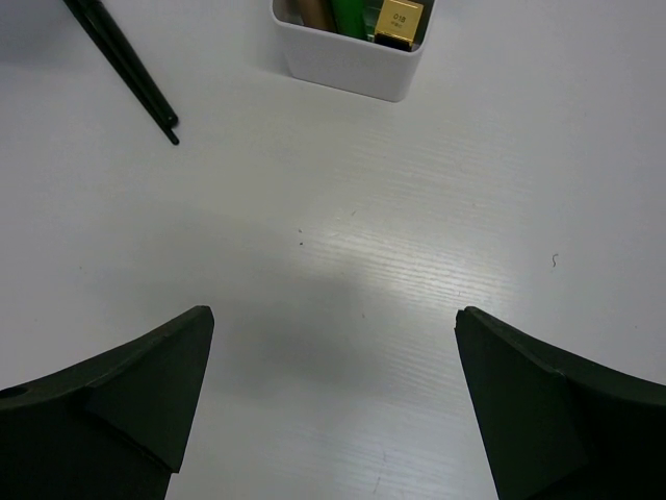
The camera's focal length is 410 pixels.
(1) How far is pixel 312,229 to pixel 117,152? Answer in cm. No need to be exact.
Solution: They're about 16 cm apart.
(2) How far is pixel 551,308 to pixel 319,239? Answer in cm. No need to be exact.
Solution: They're about 18 cm apart.
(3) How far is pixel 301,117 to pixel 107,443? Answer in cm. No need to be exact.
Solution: They're about 27 cm apart.
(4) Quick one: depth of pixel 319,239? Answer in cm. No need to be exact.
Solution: I'd say 30 cm.
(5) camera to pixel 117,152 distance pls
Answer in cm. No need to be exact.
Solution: Pixel 117,152 sits about 31 cm away.
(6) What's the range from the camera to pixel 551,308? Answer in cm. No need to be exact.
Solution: Close to 30 cm.
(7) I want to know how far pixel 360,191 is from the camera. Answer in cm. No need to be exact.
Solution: It's 30 cm away.
